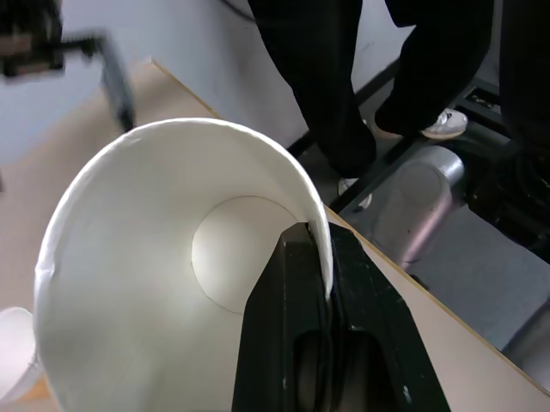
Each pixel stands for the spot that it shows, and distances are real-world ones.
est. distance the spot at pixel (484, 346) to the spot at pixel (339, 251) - 9.4 inches
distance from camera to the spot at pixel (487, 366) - 9.4 inches
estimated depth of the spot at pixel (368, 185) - 39.1 inches
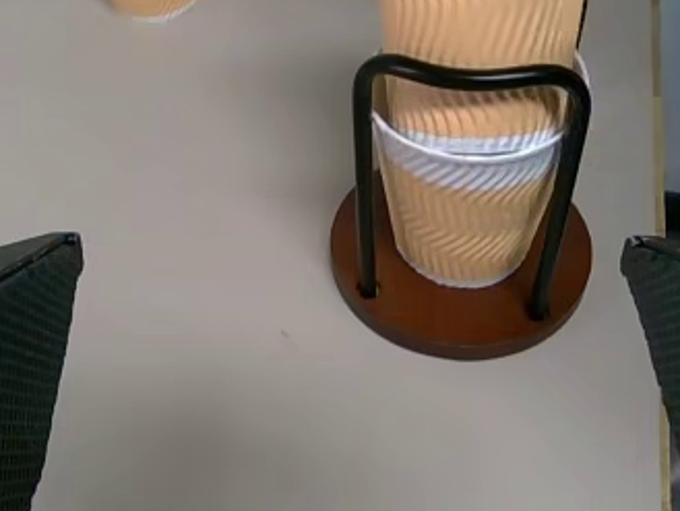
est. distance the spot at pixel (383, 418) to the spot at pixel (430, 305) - 1.8 inches
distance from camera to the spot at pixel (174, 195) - 14.4 inches
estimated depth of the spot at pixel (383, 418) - 11.6 inches
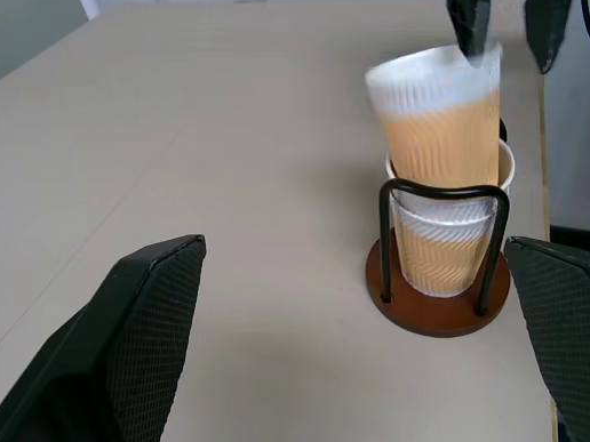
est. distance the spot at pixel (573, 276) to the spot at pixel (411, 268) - 8.7 inches
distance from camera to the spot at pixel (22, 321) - 14.5 inches
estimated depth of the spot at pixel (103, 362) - 2.4 inches
